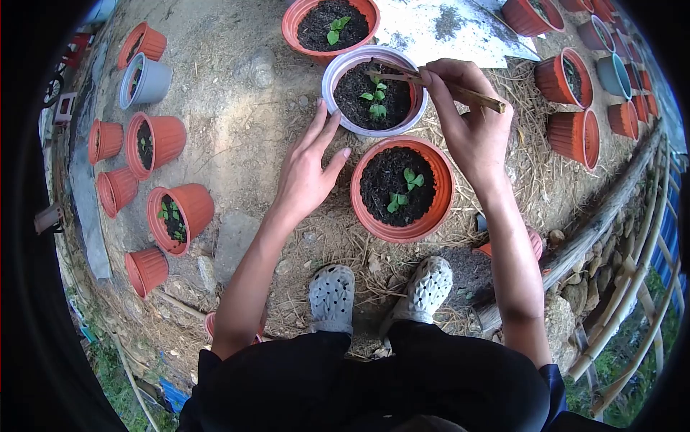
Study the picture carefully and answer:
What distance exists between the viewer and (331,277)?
1.634 ft

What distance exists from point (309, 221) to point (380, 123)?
0.27 meters

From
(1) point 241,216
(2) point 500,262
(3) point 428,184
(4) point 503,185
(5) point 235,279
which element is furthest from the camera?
(1) point 241,216

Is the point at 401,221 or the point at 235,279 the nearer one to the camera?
the point at 235,279

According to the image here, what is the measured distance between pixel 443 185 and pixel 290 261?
15.55 inches

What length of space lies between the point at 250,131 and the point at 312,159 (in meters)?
0.29

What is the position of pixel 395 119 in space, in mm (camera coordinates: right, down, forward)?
(69, -184, 365)

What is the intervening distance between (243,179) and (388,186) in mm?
351

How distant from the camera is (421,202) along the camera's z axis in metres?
0.40

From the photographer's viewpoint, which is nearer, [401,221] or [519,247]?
[519,247]

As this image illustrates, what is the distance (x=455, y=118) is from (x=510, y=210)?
0.409 feet

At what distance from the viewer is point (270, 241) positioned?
11.49 inches

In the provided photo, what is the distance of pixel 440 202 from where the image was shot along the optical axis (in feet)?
1.25

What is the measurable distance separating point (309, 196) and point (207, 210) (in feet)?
1.11

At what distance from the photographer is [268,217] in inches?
11.75

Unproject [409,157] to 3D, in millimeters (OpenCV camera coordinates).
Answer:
(94, -115, 376)

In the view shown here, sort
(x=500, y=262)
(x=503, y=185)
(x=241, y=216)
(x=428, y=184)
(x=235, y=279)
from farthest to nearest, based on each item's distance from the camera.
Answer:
(x=241, y=216), (x=428, y=184), (x=235, y=279), (x=500, y=262), (x=503, y=185)

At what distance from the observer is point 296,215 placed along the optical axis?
0.30m

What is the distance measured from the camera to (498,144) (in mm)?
173

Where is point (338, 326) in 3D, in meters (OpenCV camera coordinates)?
(-0.042, 0.242, 0.471)

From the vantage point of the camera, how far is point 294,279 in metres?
0.55

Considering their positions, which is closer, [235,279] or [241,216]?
[235,279]

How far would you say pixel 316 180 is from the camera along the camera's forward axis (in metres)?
0.30
